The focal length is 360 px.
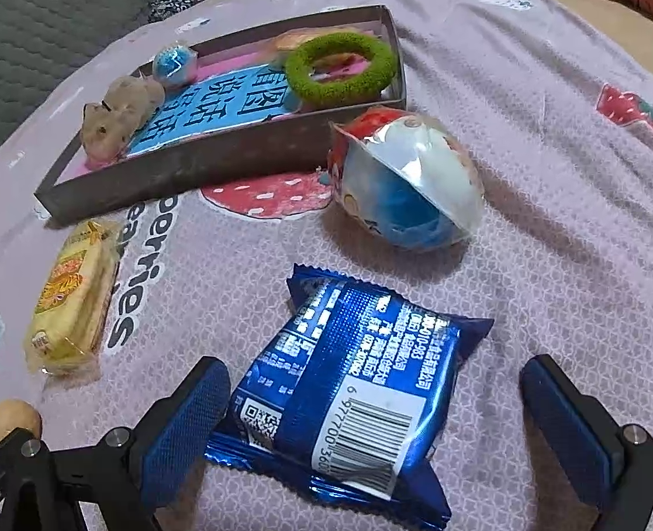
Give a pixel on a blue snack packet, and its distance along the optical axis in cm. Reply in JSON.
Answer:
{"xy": [358, 403], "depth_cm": 8.5}

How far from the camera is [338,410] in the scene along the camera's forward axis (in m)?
0.084

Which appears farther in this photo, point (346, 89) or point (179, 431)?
point (346, 89)

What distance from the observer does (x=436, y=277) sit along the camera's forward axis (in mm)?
127

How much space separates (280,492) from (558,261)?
0.419 feet

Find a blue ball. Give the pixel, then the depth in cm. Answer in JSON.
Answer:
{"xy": [176, 64], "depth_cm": 30.0}

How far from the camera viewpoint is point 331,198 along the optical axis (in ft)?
0.577

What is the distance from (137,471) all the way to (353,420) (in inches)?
2.09

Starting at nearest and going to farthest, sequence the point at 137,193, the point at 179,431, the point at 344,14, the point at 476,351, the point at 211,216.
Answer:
1. the point at 179,431
2. the point at 476,351
3. the point at 211,216
4. the point at 137,193
5. the point at 344,14

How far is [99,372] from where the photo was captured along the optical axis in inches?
5.33

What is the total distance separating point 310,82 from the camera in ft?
0.712

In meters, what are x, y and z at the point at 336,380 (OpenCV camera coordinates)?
(0.002, 0.030, 0.089)

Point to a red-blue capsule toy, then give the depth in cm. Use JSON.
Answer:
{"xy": [410, 180], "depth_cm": 11.1}

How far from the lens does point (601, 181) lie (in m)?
0.137

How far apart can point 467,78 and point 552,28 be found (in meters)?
0.189

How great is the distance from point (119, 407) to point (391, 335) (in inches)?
4.49

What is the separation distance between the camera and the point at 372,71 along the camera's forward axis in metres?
0.203

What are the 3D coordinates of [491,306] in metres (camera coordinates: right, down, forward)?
(0.057, 0.015, 0.115)

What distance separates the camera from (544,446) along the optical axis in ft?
0.271

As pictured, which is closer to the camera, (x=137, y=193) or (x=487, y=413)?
(x=487, y=413)
